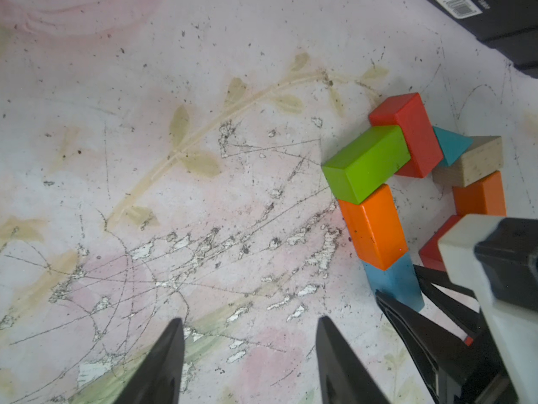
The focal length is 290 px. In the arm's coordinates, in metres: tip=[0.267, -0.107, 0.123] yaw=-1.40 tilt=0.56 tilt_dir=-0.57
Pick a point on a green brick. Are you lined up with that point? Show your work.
Green brick: pixel (365, 164)
Going straight down, the gripper lands at: (188, 242)
Error right in the picture ~ 0.125 m
Error up in the picture ~ 0.048 m
Picture right, in the arm's axes = (cos(yaw), sin(yaw)) = (cos(-1.40), sin(-1.40)) = (0.170, -0.985)
Picture up, in the arm's axes = (-sin(yaw), cos(yaw)) = (0.985, 0.170)
Move = error right * picture right + error up * picture up = 0.125 * (0.170, -0.985) + 0.048 * (0.985, 0.170) = (0.069, -0.115) m
New position = tip + move = (0.267, -0.107) + (0.069, -0.115) = (0.336, -0.222) m
Distance to move = sqrt(0.069**2 + (-0.115)**2) = 0.134 m
Lined up (within 0.02 m)? 0.134 >= 0.02, so no
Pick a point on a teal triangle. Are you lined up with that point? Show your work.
Teal triangle: pixel (451, 147)
Going straight down, the gripper lands at: (188, 242)
Error right in the picture ~ 0.218 m
Error up in the picture ~ 0.060 m
Picture right, in the arm's axes = (cos(yaw), sin(yaw)) = (cos(-1.40), sin(-1.40)) = (0.170, -0.985)
Picture up, in the arm's axes = (-sin(yaw), cos(yaw)) = (0.985, 0.170)
Move = error right * picture right + error up * picture up = 0.218 * (0.170, -0.985) + 0.060 * (0.985, 0.170) = (0.096, -0.205) m
New position = tip + move = (0.267, -0.107) + (0.096, -0.205) = (0.363, -0.312) m
Distance to move = sqrt(0.096**2 + (-0.205)**2) = 0.226 m
Lined up (within 0.02 m)? 0.226 >= 0.02, so no
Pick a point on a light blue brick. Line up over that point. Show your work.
Light blue brick: pixel (393, 282)
Going straight down, the gripper lands at: (188, 242)
Error right in the picture ~ 0.160 m
Error up in the picture ~ -0.043 m
Picture right, in the arm's axes = (cos(yaw), sin(yaw)) = (cos(-1.40), sin(-1.40)) = (0.170, -0.985)
Picture up, in the arm's axes = (-sin(yaw), cos(yaw)) = (0.985, 0.170)
Move = error right * picture right + error up * picture up = 0.160 * (0.170, -0.985) + (-0.043) * (0.985, 0.170) = (-0.015, -0.165) m
New position = tip + move = (0.267, -0.107) + (-0.015, -0.165) = (0.252, -0.272) m
Distance to move = sqrt((-0.015)**2 + (-0.165)**2) = 0.166 m
Lined up before moving (within 0.02 m)? 0.166 >= 0.02, so no
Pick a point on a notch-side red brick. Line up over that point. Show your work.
Notch-side red brick: pixel (412, 132)
Going straight down, the gripper lands at: (188, 242)
Error right in the picture ~ 0.171 m
Error up in the picture ~ 0.071 m
Picture right, in the arm's axes = (cos(yaw), sin(yaw)) = (cos(-1.40), sin(-1.40)) = (0.170, -0.985)
Picture up, in the arm's axes = (-sin(yaw), cos(yaw)) = (0.985, 0.170)
Move = error right * picture right + error up * picture up = 0.171 * (0.170, -0.985) + 0.071 * (0.985, 0.170) = (0.099, -0.156) m
New position = tip + move = (0.267, -0.107) + (0.099, -0.156) = (0.366, -0.263) m
Distance to move = sqrt(0.099**2 + (-0.156)**2) = 0.185 m
Lined up before moving (within 0.02 m)? 0.185 >= 0.02, so no
